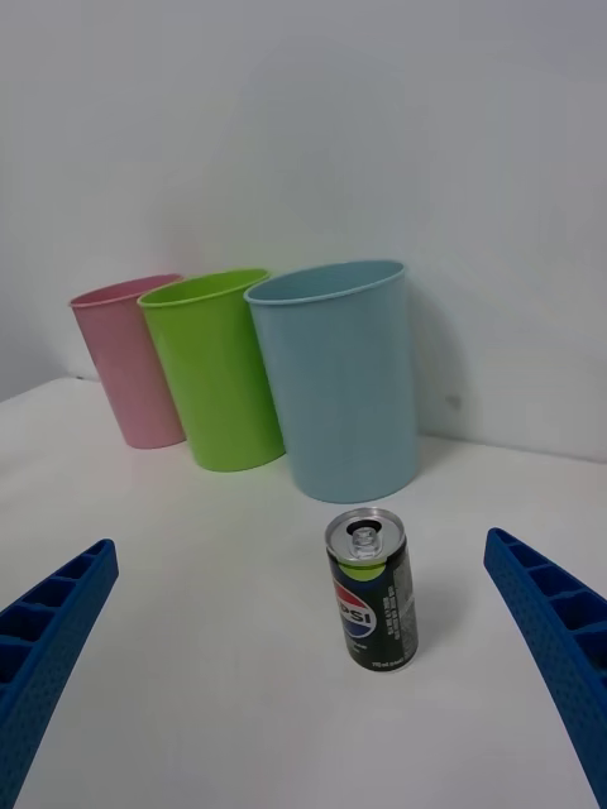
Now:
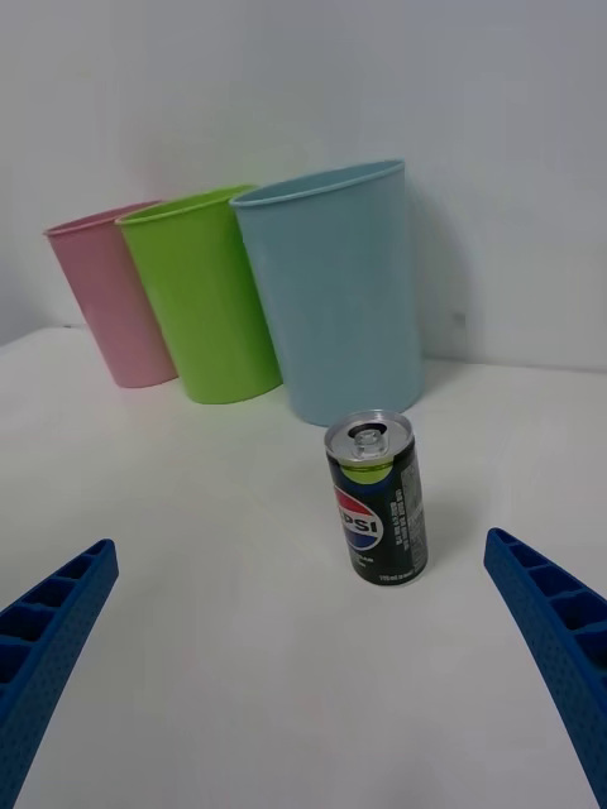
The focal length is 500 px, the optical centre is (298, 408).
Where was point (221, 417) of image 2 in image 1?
[227, 486]
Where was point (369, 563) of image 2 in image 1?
[363, 649]
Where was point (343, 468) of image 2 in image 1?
[341, 565]
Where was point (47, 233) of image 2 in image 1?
[72, 304]
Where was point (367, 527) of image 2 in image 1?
[361, 618]
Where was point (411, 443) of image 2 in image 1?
[403, 543]
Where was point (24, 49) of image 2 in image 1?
[63, 136]
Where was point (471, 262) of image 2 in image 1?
[465, 352]
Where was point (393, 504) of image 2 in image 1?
[386, 599]
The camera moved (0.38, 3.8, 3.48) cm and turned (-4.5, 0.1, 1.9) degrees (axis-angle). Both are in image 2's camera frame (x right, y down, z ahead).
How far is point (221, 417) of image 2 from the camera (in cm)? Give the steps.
Match in image 1: (227, 486)
Lens distortion: small
Corrected for the turn = (227, 486) rotated by (4.5, -0.1, -1.9) degrees = (229, 448)
Shift in y = 448 - 417 = 31 px
Pixels from centre = 448 - 408 = 40 px
Depth = (focal length * move down - pixels from centre * move ahead) / shift = (500 * 3.8 - 40 * 3.48) / 31 = (1900 - 139.2) / 31 = 1760.8 / 31 = 56.8 cm
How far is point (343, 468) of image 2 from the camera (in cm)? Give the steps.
Match in image 1: (341, 565)
Lens distortion: small
Corrected for the turn = (341, 565) rotated by (4.5, -0.1, -1.9) degrees = (344, 521)
Shift in y = 521 - 468 = 53 px
Pixels from centre = 521 - 408 = 113 px
Depth = (focal length * move down - pixels from centre * move ahead) / shift = (500 * 3.8 - 113 * 3.48) / 53 = (1900 - 393.24) / 53 = 1506.76 / 53 = 28.4 cm
